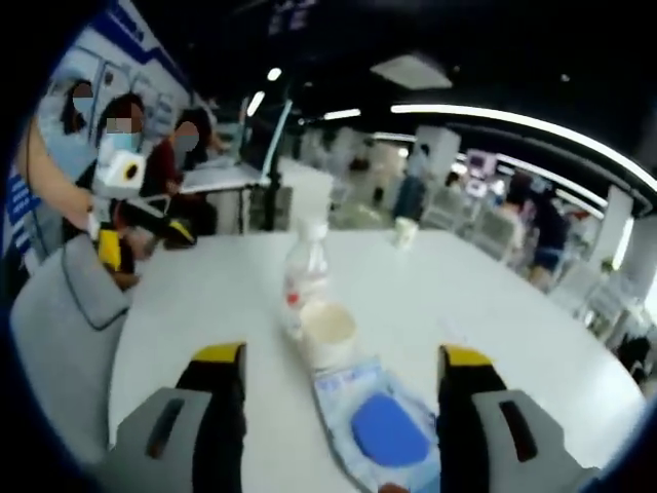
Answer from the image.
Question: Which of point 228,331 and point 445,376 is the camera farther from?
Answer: Point 228,331 lies farther out.

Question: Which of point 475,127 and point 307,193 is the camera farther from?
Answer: Point 475,127 lies farther out.

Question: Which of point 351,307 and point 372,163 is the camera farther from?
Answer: Point 372,163 lies farther out.

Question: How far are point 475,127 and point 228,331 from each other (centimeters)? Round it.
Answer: It's about 578 centimetres.

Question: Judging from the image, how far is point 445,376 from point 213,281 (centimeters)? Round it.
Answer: My estimate is 42 centimetres.

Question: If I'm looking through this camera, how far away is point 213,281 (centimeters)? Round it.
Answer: I'd say 38 centimetres.

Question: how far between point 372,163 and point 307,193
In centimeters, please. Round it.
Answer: approx 356 centimetres

